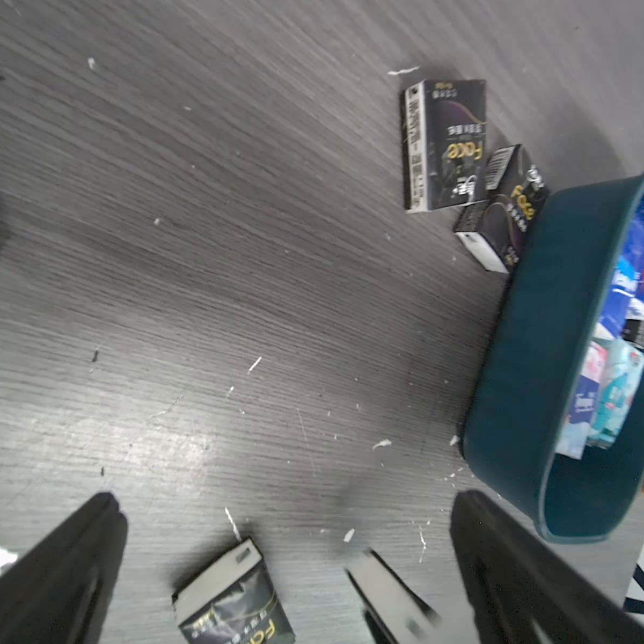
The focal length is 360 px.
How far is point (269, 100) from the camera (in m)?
0.168
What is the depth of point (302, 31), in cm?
17.0
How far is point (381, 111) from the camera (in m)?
0.199
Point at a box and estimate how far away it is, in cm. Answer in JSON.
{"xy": [441, 105], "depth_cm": 19.1}
